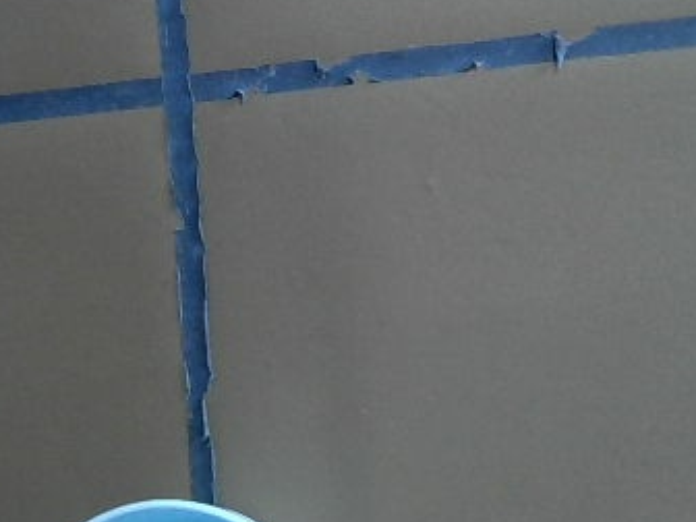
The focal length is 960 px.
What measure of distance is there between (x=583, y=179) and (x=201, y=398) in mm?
141

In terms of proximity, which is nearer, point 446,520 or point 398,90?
point 446,520

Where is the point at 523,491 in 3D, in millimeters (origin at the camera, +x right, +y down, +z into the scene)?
(54, 72, 304)

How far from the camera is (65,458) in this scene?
30.2 cm

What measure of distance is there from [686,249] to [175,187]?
0.541ft

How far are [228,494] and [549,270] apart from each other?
12.5 centimetres

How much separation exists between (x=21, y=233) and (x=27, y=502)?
0.089 meters

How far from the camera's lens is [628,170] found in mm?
319

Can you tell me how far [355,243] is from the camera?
0.314 meters

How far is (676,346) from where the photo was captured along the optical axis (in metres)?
0.311

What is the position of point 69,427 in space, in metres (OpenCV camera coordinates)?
(-0.091, 0.054, 0.304)

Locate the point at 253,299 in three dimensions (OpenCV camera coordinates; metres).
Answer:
(-0.031, 0.012, 0.311)

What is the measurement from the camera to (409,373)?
1.012ft

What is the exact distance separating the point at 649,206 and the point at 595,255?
0.92 inches

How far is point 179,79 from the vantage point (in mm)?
321

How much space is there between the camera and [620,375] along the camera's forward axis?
1.016 feet

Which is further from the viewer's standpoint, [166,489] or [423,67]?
[423,67]

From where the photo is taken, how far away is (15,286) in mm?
310

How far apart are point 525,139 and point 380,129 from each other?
4.7 cm

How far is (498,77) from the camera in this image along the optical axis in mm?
323

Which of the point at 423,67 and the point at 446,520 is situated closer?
the point at 446,520
